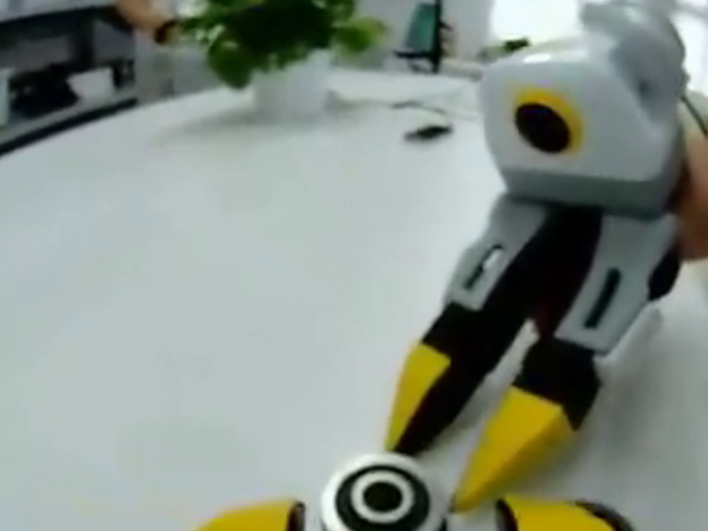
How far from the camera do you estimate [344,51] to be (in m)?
0.765

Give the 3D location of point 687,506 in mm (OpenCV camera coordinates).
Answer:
(137, 99, 127)

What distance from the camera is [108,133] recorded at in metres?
0.802

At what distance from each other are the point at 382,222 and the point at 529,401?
0.819ft

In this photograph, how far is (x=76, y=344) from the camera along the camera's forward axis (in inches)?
8.83

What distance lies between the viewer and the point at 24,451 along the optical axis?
153mm

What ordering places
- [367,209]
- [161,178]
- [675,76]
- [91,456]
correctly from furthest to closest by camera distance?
1. [161,178]
2. [367,209]
3. [91,456]
4. [675,76]

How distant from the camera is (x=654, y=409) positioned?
0.584ft

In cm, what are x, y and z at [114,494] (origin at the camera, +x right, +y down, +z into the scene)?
(-9.8, 8.8, 14.3)

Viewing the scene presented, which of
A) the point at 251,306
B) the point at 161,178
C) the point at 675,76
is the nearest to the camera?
the point at 675,76

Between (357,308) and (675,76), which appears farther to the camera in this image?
(357,308)

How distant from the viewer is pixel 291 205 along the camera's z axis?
0.401 m

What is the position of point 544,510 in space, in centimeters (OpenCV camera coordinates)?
(4.5, 5.9, 8.8)

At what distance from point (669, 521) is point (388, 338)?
0.544 feet

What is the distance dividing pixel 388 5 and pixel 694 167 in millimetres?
5448

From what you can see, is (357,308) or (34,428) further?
(357,308)

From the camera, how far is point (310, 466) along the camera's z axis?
16.2 centimetres

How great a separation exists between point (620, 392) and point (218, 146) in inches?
23.42

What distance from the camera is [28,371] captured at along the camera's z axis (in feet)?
0.656

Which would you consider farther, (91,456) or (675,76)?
(91,456)

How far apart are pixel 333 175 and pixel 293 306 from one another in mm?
249

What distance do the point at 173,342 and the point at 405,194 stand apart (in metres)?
0.271

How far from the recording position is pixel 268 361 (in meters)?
0.218
